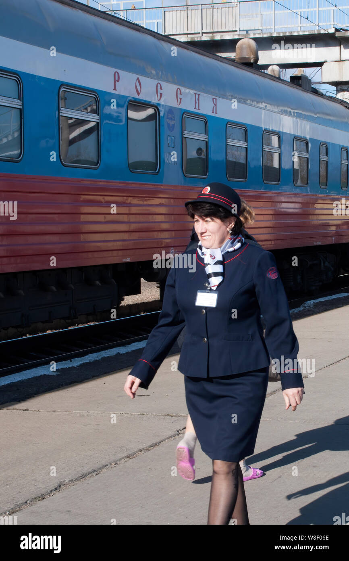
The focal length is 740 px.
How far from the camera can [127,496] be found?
3.94 meters

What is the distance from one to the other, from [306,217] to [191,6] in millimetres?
16547

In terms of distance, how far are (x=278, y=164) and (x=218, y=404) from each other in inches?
390

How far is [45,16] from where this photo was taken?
768 cm

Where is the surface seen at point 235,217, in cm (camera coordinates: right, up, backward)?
(27, 28, -325)

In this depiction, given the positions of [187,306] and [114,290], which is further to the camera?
[114,290]

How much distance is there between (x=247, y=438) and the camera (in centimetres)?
306

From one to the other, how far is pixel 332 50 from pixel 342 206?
15481mm

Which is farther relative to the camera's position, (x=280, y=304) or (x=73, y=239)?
(x=73, y=239)

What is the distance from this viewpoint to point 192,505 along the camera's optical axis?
3.83 metres

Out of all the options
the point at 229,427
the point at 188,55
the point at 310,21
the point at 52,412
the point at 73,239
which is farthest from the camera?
the point at 310,21

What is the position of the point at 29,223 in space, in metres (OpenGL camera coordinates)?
(-1.44, 0.57, -7.35)

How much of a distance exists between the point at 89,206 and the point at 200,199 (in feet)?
16.9

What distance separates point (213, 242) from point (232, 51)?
27271mm

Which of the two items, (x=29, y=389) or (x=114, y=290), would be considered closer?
(x=29, y=389)

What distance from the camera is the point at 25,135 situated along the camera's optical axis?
729cm

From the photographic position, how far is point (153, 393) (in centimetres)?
635

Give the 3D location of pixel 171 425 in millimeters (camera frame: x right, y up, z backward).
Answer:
(-22, -1039, -5281)

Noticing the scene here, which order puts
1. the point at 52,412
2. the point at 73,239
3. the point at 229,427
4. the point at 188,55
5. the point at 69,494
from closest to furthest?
the point at 229,427 → the point at 69,494 → the point at 52,412 → the point at 73,239 → the point at 188,55

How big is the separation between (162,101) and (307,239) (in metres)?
5.28

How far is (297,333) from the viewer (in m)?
9.55

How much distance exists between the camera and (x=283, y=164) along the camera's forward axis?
41.8ft

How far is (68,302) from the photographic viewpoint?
856 cm
